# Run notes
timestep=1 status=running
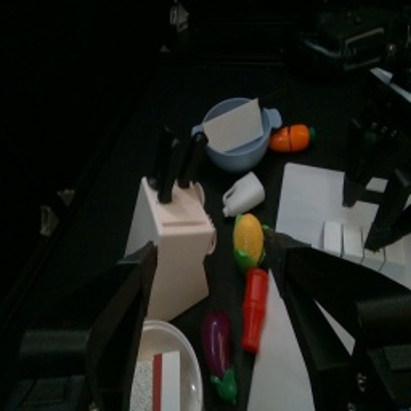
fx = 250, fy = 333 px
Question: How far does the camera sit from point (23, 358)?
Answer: Roughly 2.7 inches.

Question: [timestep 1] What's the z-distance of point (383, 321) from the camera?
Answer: Roughly 2.8 inches.

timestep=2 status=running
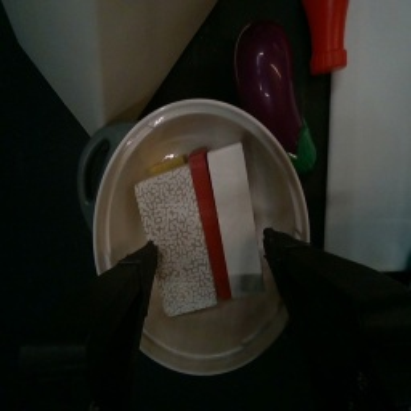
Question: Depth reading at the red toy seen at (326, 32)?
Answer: Roughly 5.5 inches.

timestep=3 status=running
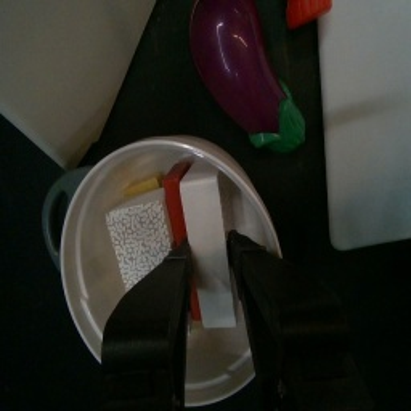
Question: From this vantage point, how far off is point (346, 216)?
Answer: Roughly 5.9 inches.

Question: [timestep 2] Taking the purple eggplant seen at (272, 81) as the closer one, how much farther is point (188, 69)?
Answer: Roughly 1.1 inches.

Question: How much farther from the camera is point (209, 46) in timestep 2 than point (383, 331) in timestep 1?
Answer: 3.5 inches.

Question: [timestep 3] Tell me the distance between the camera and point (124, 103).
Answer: Roughly 5.9 inches.

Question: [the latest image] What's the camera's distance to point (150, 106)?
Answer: Roughly 5.9 inches.

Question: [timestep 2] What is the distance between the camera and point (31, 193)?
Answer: Roughly 7.1 inches.

